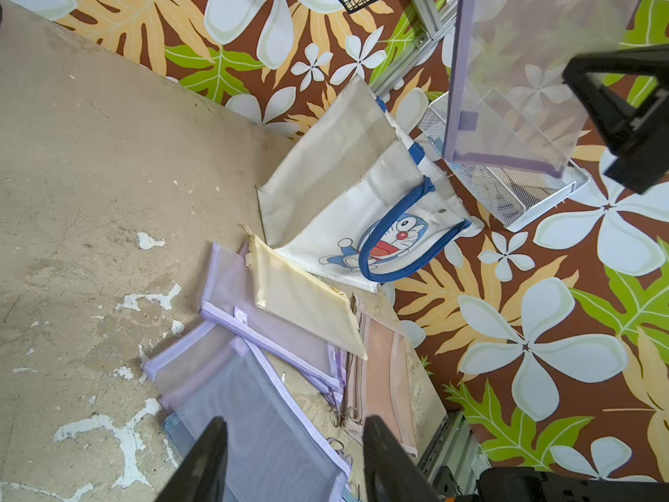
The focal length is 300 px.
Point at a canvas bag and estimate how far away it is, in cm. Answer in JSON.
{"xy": [362, 213], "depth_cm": 43.8}
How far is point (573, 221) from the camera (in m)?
0.558
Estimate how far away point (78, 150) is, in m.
0.325
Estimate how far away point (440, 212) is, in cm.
44.6
